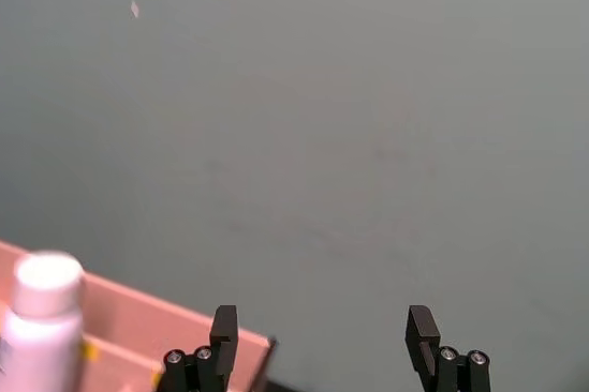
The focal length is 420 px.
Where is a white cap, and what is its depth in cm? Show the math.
Pixel: (46, 275)
Edge pixels: (45, 317), (50, 252)
Apparent span = √((50 − 45)² + (317 − 252)²) = 65 px
Physical span ≈ 3.9 cm
Depth = focal length × physical span ÷ apparent span = 420 × 3.9 ÷ 65 = 25.2 cm
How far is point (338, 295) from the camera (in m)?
0.468
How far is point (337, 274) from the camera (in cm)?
46.4
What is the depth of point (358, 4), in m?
0.409
